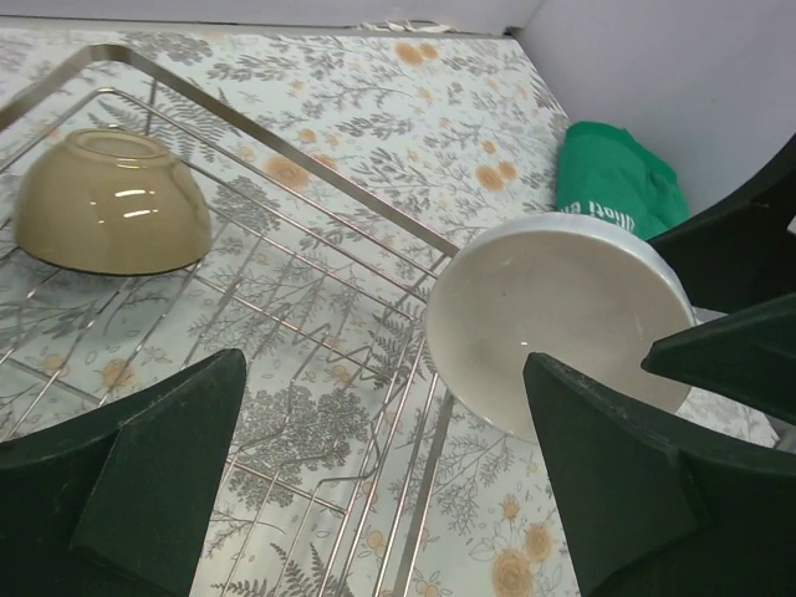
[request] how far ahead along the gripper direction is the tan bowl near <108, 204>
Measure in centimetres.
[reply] 12.8 centimetres.
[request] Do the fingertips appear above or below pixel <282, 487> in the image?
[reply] Above.
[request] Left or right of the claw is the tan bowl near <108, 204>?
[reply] Left.
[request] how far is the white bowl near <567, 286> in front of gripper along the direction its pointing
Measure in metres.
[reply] 0.065 metres.
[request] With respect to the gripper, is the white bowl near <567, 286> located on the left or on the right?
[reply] Right.
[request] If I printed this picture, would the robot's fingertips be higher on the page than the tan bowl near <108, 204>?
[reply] Nope.
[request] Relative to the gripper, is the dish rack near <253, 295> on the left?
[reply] Yep.
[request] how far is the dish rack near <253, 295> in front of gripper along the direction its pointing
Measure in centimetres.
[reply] 18.0 centimetres.
